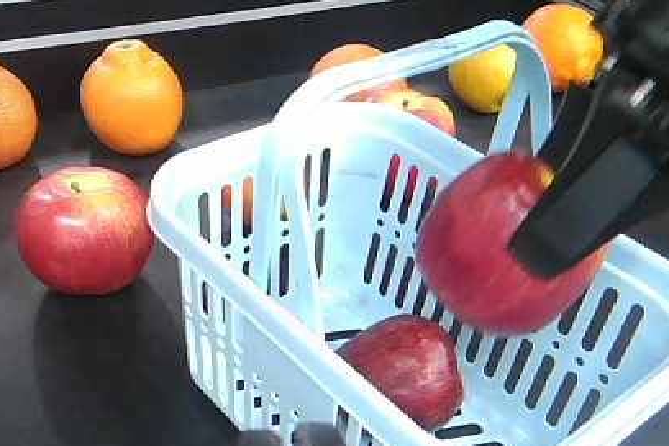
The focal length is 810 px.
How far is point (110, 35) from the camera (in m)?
0.777
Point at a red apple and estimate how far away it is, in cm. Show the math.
Location: (86, 238)
Edge pixels: (86, 168), (86, 294)
Size in pixels = 294 - 168 = 126 px
Actual size ≈ 9.0 cm
Depth = focal length * actual size / size in pixels = 810 * 9.0 / 126 = 57.9 cm
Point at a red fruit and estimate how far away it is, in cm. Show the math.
Location: (407, 354)
Edge pixels: (370, 324), (461, 402)
Size in pixels = sqrt((461 - 370)^2 + (402 - 324)^2) = 120 px
Actual size ≈ 7.1 cm
Depth = focal length * actual size / size in pixels = 810 * 7.1 / 120 = 47.9 cm
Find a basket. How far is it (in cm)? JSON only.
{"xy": [553, 410], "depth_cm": 51.3}
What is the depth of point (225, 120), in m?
0.815
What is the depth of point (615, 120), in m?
0.297
